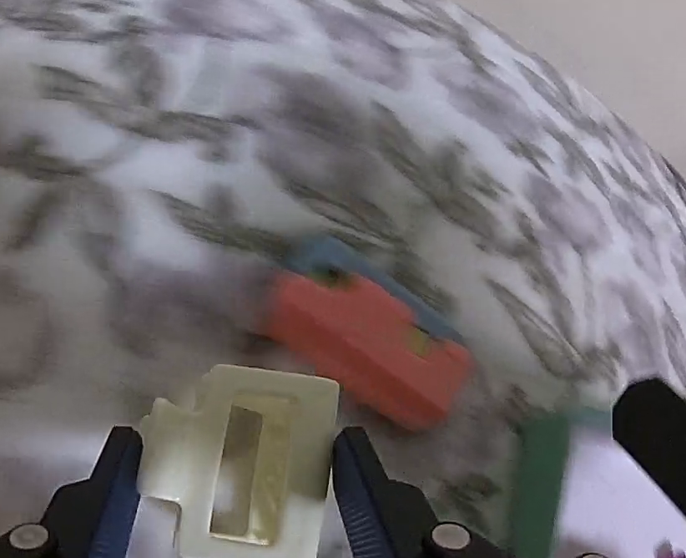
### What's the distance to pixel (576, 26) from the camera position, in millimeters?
340

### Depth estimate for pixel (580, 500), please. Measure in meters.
0.193

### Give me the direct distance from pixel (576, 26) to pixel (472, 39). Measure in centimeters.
10.5

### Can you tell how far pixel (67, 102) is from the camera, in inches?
6.8

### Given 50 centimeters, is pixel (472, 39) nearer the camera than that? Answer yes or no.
yes

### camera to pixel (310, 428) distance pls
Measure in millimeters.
118

